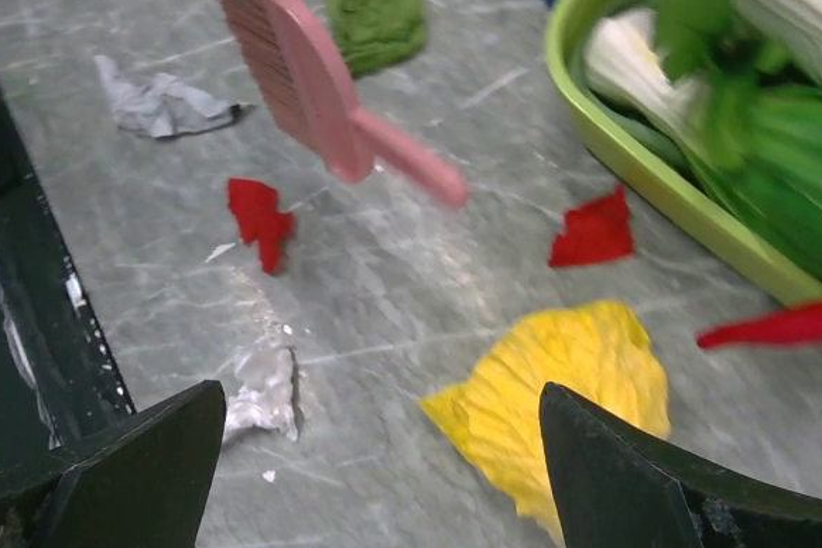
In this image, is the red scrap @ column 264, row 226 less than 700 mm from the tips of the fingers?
yes
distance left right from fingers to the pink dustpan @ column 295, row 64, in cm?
left 5.0 cm
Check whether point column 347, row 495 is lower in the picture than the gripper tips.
yes
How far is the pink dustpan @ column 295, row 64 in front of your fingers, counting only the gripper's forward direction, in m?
0.206 m
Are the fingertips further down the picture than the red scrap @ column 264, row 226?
yes
